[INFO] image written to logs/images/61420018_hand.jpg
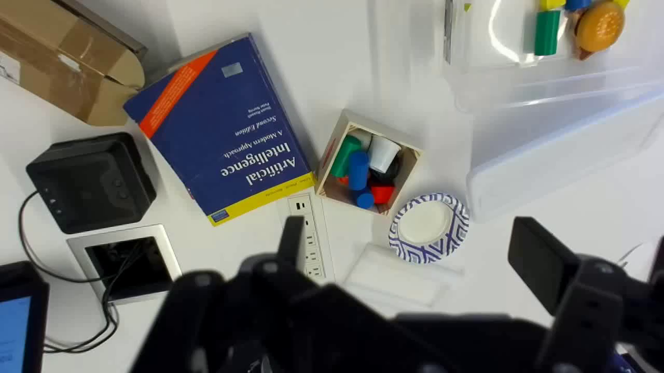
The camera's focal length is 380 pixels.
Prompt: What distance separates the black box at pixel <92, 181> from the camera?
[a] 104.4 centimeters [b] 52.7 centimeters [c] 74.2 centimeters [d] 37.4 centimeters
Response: b

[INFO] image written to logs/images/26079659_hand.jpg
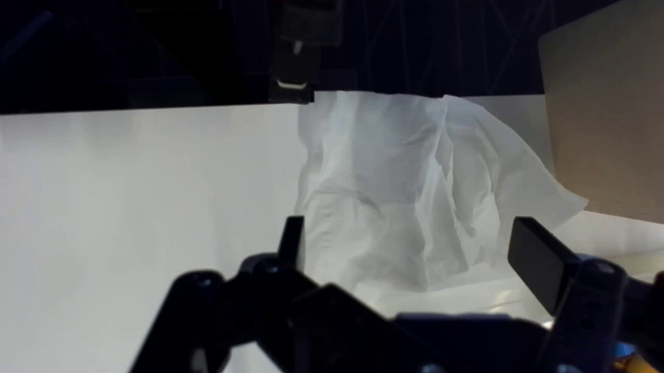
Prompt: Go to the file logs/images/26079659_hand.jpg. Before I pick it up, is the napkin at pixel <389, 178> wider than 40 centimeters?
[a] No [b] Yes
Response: a

